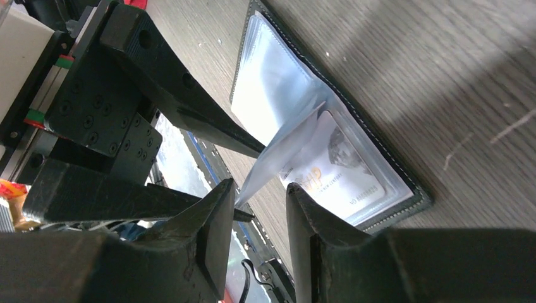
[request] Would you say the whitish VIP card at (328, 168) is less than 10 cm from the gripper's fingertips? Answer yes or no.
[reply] yes
